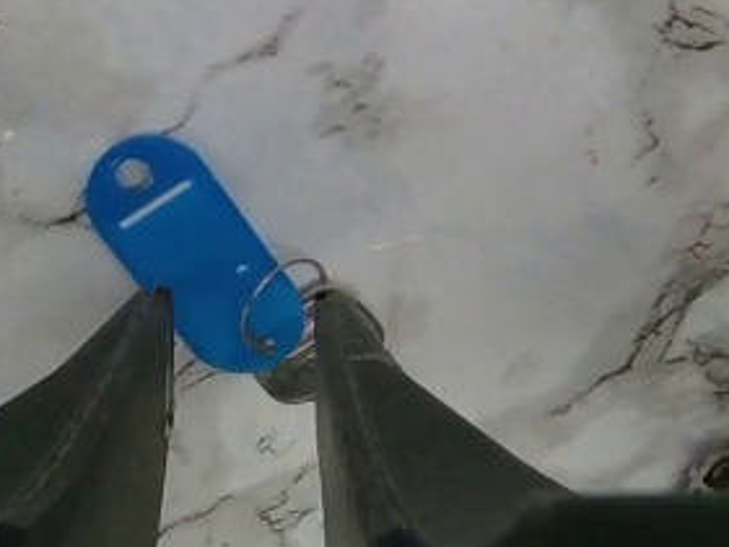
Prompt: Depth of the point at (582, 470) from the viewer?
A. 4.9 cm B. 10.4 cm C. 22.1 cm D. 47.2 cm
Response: C

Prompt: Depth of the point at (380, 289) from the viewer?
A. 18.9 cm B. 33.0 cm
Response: A

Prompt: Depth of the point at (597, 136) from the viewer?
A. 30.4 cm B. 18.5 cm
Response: B

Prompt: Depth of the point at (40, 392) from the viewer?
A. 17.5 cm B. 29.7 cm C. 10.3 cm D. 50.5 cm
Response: C

